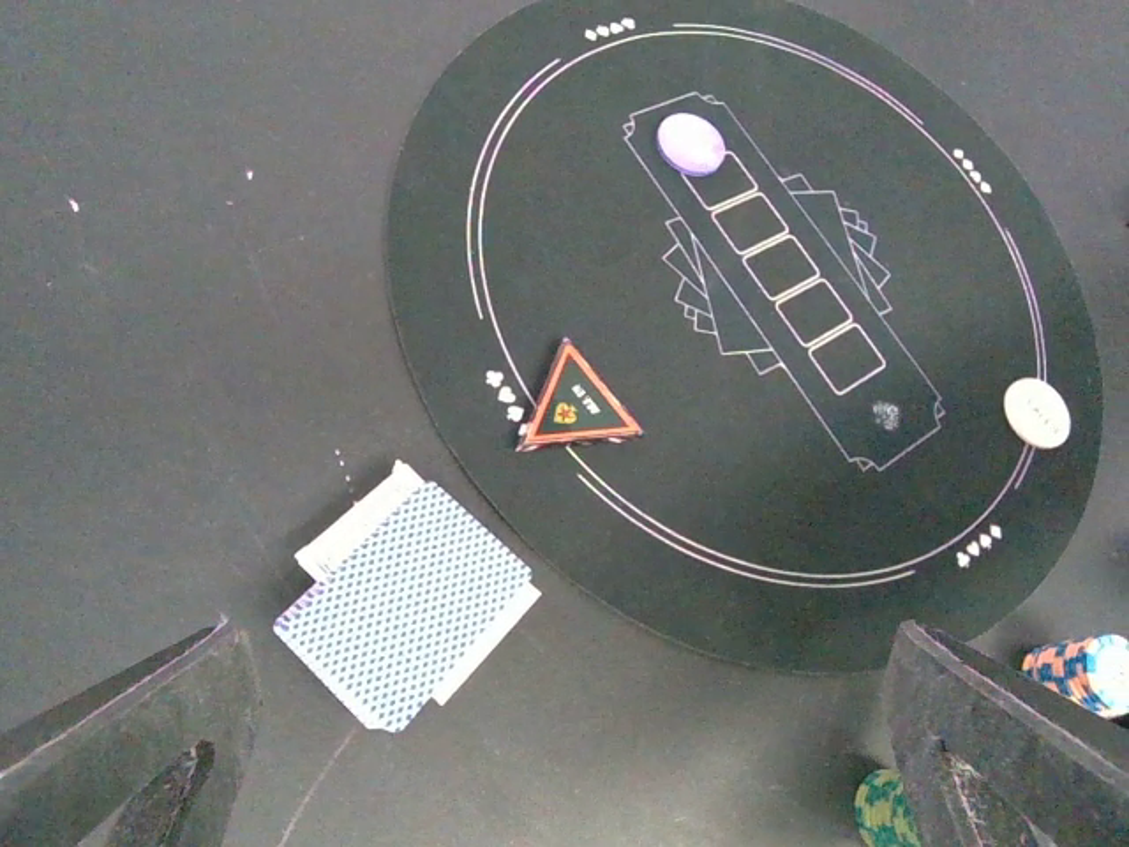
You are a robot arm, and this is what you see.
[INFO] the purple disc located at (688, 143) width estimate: 5 cm
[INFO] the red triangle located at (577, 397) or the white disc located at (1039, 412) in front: the red triangle
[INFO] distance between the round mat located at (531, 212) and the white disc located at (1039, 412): 35 cm
